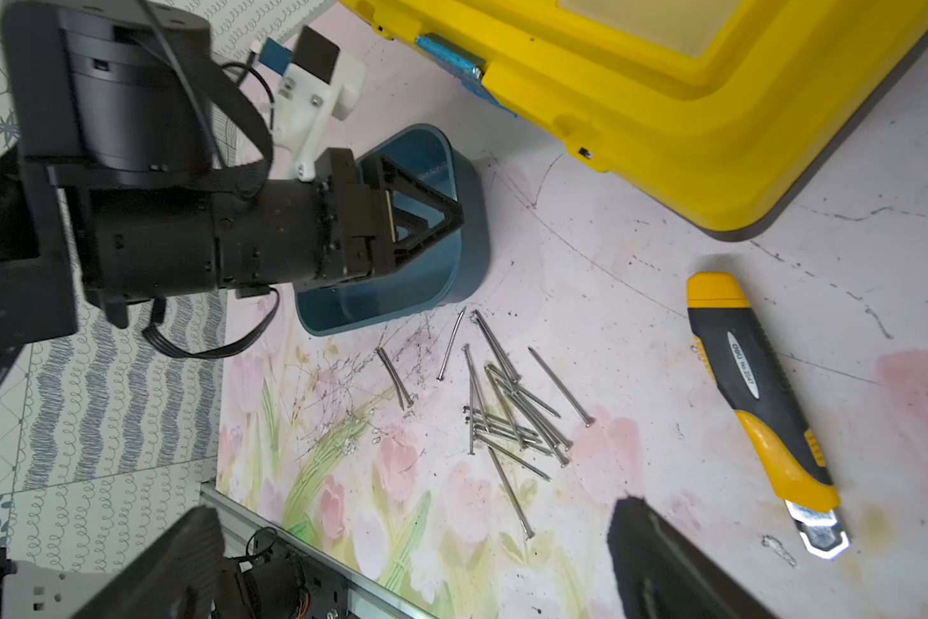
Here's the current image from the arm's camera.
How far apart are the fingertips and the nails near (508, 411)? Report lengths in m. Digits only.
0.302
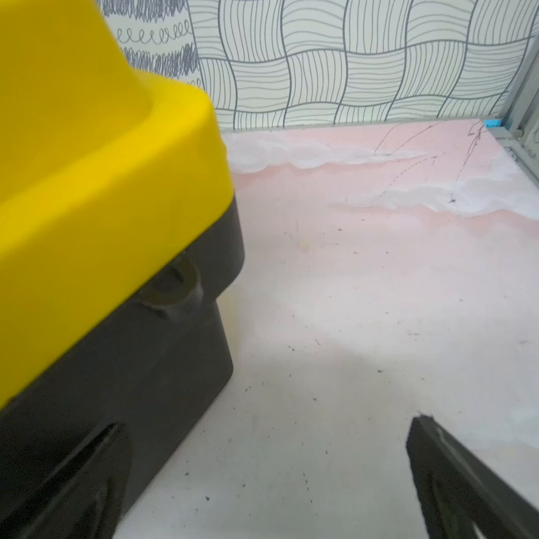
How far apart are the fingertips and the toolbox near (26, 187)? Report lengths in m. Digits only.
0.087
